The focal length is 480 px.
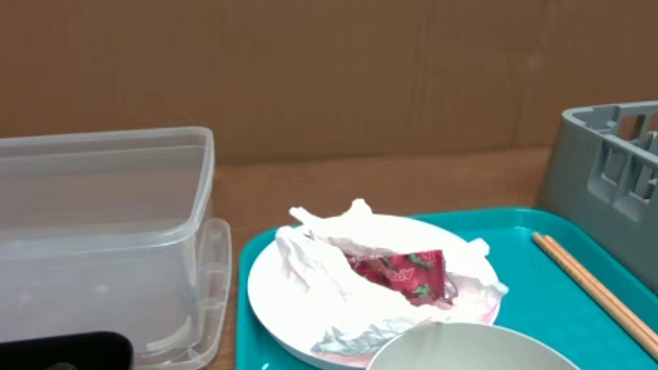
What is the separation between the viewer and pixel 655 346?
12.41 inches

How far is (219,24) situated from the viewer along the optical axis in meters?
0.548

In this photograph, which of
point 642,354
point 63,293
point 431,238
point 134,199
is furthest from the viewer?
point 134,199

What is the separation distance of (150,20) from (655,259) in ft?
1.749

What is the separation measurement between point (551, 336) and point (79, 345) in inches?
12.08

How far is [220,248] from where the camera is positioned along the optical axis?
42.9 centimetres

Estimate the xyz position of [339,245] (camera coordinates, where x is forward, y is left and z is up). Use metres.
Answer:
(0.369, -0.008, -0.047)

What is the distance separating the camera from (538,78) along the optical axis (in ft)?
2.008

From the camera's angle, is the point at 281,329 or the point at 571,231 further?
the point at 571,231

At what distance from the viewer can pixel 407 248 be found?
1.319 feet

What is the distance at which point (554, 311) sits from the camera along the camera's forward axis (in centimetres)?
35.4

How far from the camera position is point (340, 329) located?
0.284m

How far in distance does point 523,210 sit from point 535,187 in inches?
3.89

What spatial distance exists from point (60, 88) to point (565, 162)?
1.821ft

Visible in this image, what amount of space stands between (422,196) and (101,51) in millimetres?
397

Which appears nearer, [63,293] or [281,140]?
[63,293]

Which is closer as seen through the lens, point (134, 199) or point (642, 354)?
point (642, 354)

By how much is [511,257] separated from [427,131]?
0.250 m

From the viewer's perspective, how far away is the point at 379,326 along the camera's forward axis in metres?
0.282

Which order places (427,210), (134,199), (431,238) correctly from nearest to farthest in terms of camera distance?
(431,238), (134,199), (427,210)

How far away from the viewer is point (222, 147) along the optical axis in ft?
2.015

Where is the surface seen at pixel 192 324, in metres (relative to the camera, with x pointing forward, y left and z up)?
(0.306, 0.089, -0.091)

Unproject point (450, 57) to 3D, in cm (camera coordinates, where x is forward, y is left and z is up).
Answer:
(58.9, -14.5, 15.1)
